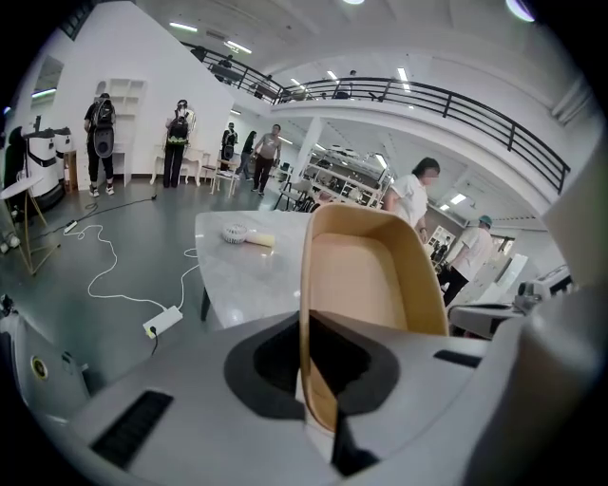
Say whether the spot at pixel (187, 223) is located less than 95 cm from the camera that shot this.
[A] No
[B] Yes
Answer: A
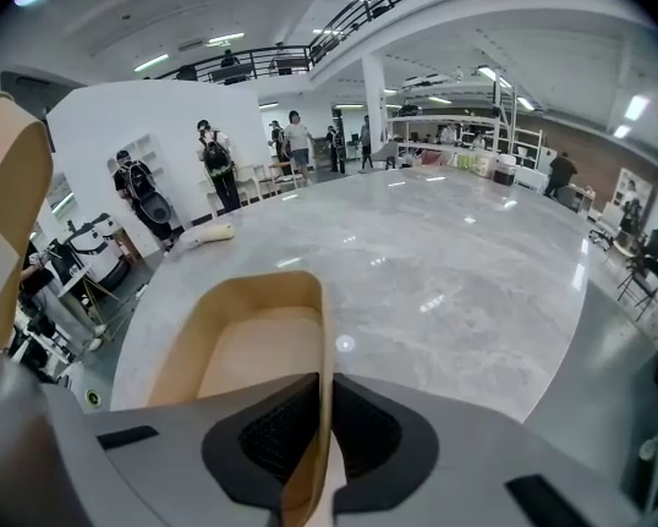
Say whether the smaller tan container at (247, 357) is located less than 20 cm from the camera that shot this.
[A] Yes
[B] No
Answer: A
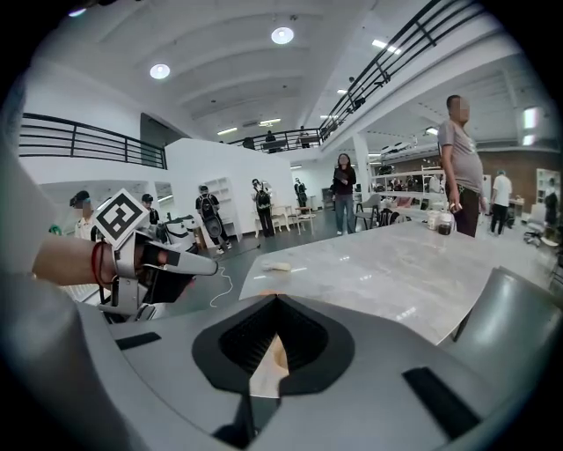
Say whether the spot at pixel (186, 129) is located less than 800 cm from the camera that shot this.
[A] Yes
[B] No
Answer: A
